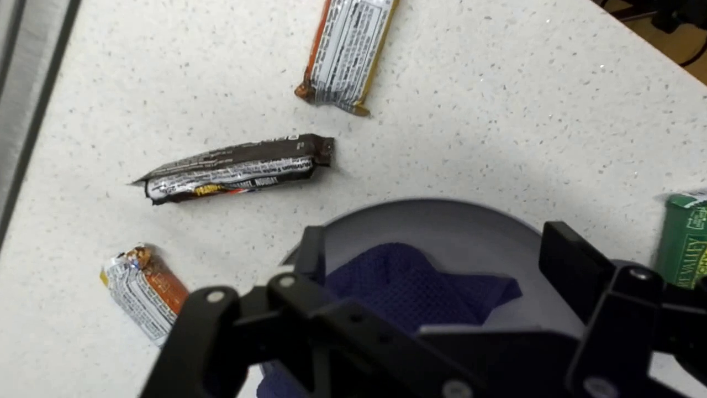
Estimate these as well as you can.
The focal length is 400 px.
One person says the gold-orange bar at pixel (351,53) is left of the brown bar at pixel (238,168) in the camera view; another says right. Which word did the correct person use: right or left? Answer: right
Which way should the orange-silver bar at pixel (146,295) slide to reach the farther side edge of the photo, right or left? Answer: right
Scanning the photo from top to bottom, do you reach the brown bar at pixel (238,168) before the gold-orange bar at pixel (351,53)? Answer: no
If the gold-orange bar at pixel (351,53) were moved to the other side of the orange-silver bar at pixel (146,295), which way would it travel in the picture, left or right? Answer: left
Rotate this image 180 degrees: would the gold-orange bar at pixel (351,53) then appear higher than the brown bar at pixel (238,168)? Answer: no
